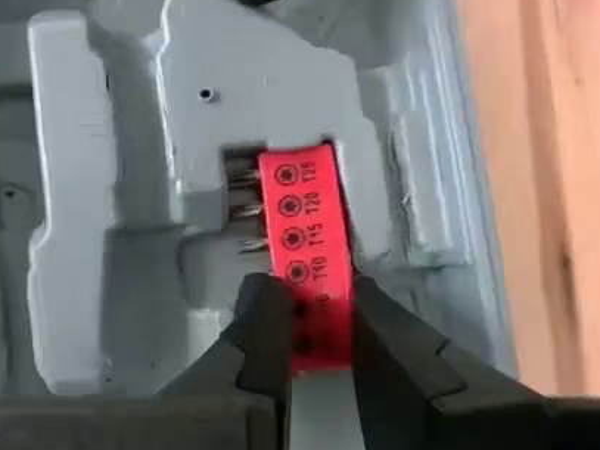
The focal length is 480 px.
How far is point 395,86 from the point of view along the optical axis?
0.124m

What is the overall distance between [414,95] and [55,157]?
0.086 meters

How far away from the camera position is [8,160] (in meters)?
0.104

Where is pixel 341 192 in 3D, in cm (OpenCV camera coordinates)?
(0.9, -0.7, 10.7)

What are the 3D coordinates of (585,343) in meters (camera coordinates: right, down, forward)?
(0.086, 0.036, 0.149)

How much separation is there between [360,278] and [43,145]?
0.073 meters

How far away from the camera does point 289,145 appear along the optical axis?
10.5 cm

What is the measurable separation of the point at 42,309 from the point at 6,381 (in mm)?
22

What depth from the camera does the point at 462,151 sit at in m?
0.123

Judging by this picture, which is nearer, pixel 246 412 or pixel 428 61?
pixel 246 412

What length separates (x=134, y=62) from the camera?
4.08 inches

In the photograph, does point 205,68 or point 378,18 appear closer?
point 205,68

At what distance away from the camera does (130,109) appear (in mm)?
102

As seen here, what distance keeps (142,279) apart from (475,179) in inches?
3.37

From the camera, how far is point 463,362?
0.226 ft

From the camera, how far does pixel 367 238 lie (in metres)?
0.108

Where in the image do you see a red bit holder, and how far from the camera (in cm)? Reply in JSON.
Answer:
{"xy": [304, 241], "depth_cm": 10.2}
